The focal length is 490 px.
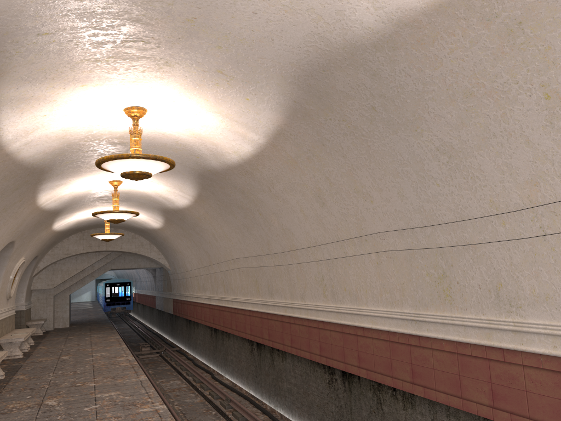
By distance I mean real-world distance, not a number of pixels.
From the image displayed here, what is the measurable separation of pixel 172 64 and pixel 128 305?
34937 millimetres

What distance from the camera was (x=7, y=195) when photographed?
26.4 ft

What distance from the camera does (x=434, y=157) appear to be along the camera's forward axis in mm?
4532

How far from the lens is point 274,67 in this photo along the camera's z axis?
16.0 feet

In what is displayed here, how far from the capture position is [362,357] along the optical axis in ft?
21.6

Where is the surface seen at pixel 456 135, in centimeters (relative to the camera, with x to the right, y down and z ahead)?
(151, -65, 417)

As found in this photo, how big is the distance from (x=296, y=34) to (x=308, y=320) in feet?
17.1

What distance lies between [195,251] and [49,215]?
14.3 feet

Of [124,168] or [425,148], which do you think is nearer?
[425,148]

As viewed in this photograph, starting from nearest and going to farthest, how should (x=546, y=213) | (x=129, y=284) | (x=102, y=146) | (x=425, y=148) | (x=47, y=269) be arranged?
(x=546, y=213)
(x=425, y=148)
(x=102, y=146)
(x=47, y=269)
(x=129, y=284)

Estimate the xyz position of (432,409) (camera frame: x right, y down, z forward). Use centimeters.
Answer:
(170, 222, 542)

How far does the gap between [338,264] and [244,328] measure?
5.21m

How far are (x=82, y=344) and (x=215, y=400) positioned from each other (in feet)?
18.3

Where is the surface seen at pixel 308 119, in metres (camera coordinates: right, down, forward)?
(0.31, -1.03, 5.51)

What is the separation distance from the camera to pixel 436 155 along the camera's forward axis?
4500 mm

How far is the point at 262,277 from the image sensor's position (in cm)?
1016

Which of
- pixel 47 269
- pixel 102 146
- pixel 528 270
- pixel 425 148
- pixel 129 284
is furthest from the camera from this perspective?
pixel 129 284

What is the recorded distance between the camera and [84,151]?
26.1ft

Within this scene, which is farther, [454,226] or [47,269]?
[47,269]

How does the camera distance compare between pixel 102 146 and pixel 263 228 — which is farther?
pixel 263 228

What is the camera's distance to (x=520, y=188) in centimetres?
390

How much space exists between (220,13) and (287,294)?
5852 millimetres

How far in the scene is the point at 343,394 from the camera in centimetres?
729
